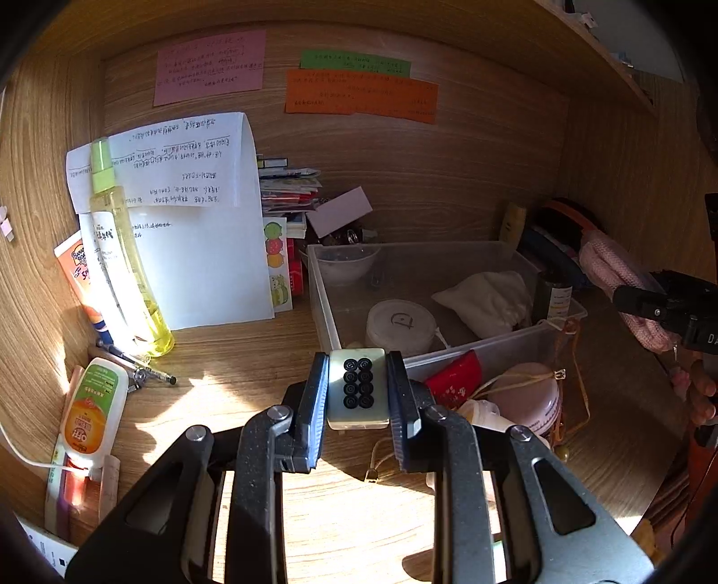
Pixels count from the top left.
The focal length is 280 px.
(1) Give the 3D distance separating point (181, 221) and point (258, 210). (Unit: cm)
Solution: 7.6 centimeters.
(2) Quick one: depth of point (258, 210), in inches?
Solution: 8.8 inches.
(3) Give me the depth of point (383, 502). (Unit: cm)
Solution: 14.5 centimeters.
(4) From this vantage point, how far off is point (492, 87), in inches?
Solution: 12.2 inches.
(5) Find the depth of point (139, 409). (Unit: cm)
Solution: 17.3 centimeters.
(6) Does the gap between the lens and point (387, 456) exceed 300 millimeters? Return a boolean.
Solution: False
